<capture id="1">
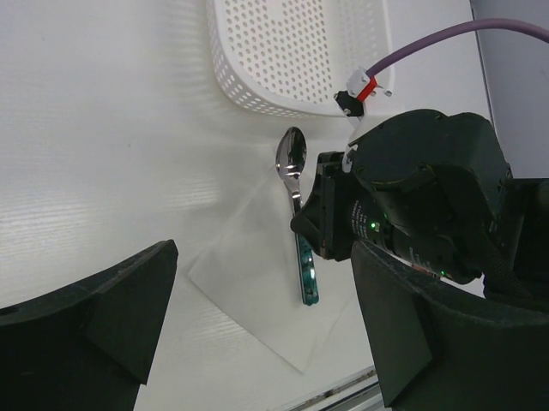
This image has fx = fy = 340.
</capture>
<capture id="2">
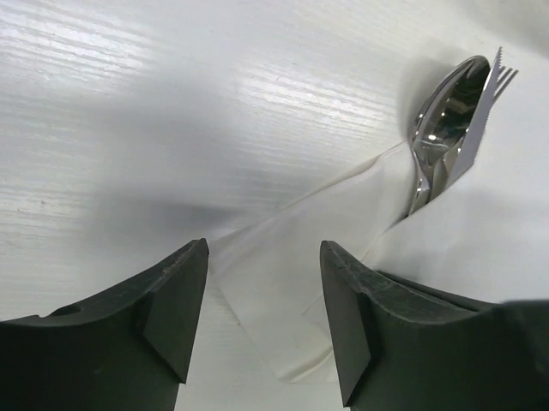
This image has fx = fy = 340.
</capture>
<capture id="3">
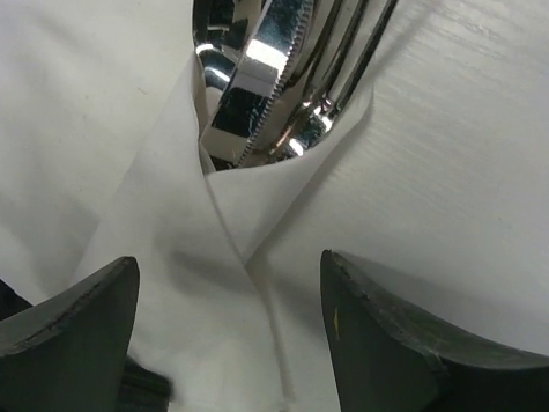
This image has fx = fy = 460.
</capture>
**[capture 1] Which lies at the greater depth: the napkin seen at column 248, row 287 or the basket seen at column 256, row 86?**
the napkin

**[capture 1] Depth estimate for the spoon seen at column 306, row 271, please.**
420mm

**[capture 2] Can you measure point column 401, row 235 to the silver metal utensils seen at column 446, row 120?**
80mm

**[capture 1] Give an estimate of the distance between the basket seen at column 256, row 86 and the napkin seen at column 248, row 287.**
221mm

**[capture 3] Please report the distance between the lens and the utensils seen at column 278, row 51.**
129mm

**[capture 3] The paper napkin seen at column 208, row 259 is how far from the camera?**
171mm

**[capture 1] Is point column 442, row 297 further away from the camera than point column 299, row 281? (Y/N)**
N

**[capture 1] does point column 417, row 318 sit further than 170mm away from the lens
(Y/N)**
N

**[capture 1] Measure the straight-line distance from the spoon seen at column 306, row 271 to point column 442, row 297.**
343mm

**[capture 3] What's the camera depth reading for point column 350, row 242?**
144mm

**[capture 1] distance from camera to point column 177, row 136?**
371mm

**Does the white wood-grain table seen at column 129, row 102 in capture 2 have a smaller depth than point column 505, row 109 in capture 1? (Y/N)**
Y

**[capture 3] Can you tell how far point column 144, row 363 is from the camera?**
205mm

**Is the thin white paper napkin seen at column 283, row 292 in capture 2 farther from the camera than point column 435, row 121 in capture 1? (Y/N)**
Y

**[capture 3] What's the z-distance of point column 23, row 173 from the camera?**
232mm

